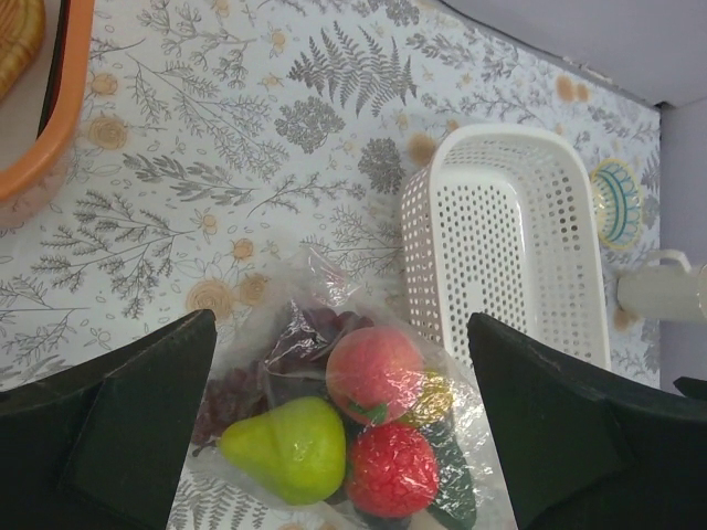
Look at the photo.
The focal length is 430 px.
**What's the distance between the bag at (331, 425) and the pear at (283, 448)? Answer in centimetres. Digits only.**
3.8

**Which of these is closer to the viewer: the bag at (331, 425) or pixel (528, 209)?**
bag at (331, 425)

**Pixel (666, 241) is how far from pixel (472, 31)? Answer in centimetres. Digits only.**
51.8

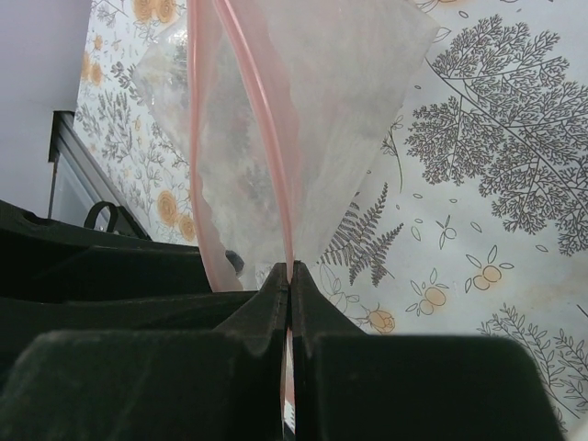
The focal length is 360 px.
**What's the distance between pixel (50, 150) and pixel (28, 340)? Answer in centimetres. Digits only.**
62.3

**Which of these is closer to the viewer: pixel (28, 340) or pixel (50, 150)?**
pixel (28, 340)

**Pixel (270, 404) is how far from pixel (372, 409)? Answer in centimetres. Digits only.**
3.3

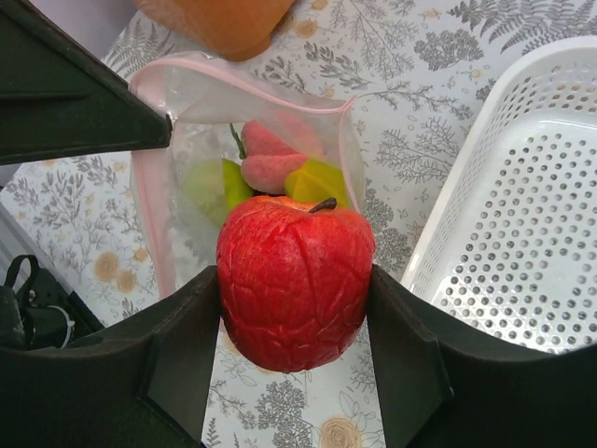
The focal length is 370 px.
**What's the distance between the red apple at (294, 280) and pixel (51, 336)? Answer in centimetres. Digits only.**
45.2

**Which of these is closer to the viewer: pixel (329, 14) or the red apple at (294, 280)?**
red apple at (294, 280)

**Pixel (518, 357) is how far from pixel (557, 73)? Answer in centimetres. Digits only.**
35.3

